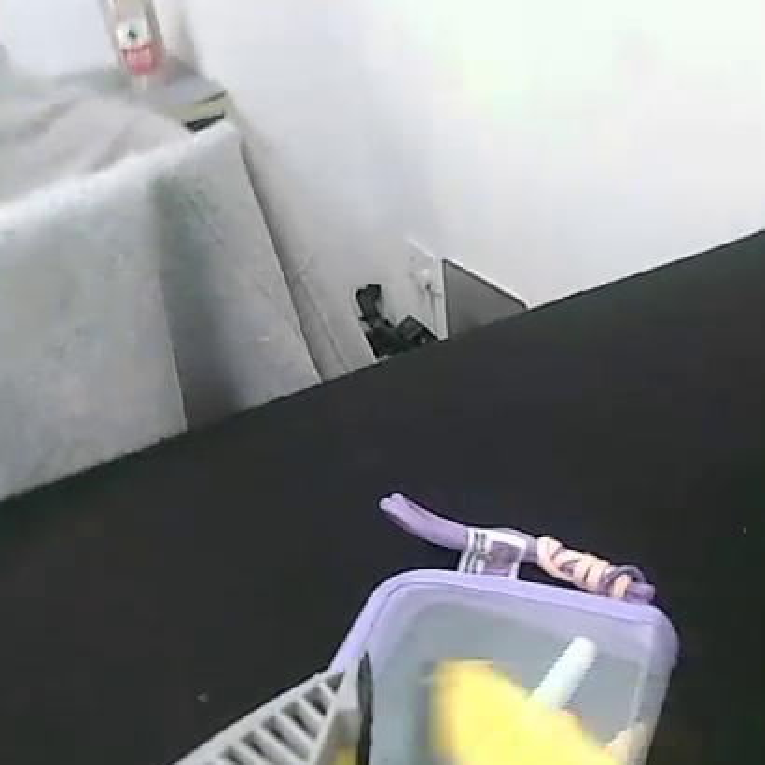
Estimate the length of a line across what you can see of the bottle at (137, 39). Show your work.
Physical size ≈ 9.2 cm
Edges: (115, 45), (162, 33)
Apparent size = √((162 - 115)² + (45 - 33)²) = 49 px
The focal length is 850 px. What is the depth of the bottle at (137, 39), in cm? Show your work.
Distance = focal length · physical size / apparent size = 850 · 9.2 / 49 = 159.6 cm
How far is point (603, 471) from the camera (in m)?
0.426
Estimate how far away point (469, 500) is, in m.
0.424
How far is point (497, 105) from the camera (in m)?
1.441
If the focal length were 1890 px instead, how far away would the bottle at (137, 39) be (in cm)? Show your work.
Distance = focal length · physical size / apparent size = 1890 · 9.2 / 49 = 354.9 cm
